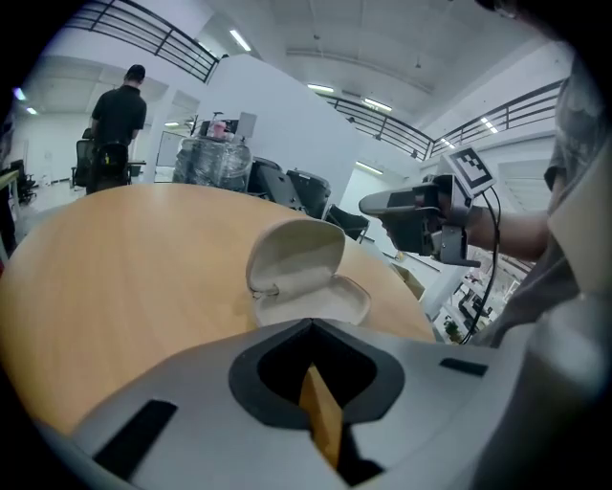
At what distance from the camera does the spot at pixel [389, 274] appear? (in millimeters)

420 mm.

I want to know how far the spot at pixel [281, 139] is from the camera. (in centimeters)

207 cm.

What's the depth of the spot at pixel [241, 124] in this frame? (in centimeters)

179 cm.

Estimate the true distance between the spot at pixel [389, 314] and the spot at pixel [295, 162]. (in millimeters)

2546 mm.

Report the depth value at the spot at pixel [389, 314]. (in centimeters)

22 cm.

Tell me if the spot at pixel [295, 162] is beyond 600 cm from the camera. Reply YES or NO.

NO.

